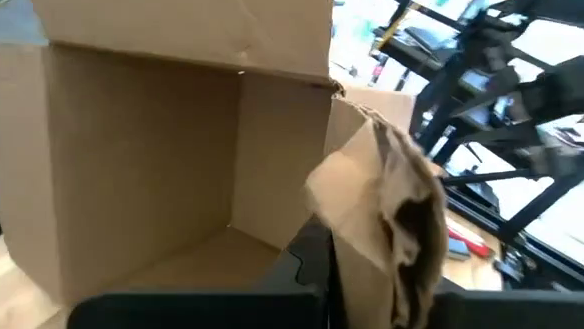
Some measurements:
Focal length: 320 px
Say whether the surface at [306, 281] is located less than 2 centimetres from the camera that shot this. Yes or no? no
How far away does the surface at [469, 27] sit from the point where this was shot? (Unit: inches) 22.4
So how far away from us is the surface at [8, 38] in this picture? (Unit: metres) 2.128
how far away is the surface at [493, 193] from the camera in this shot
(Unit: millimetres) 929
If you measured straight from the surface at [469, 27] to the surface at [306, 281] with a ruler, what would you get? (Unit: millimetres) 650
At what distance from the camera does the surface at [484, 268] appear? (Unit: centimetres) 69.0
